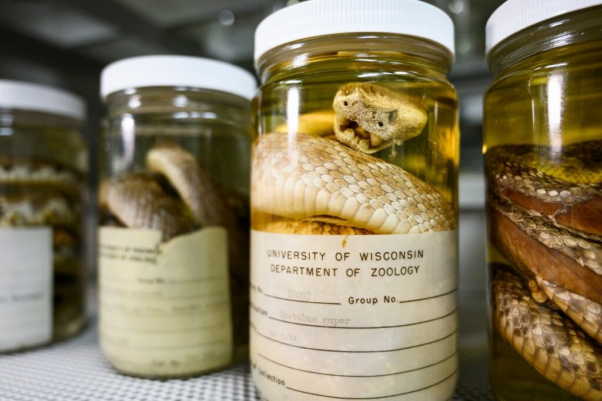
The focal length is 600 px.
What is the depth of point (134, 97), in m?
0.457
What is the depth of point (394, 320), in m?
0.342
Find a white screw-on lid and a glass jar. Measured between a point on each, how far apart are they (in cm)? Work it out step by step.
White screw-on lid: at (176, 74), depth ≈ 43.4 cm
Glass jar: at (173, 215), depth ≈ 42.9 cm
Difference across the image ≈ 10.2 cm
Depth difference = 43.4 - 42.9 = 0.5 cm
Straight-line distance = √(difference across the image² + depth difference²) = √(10.2² + 0.5²) = 10.2 cm
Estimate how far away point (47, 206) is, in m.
0.510
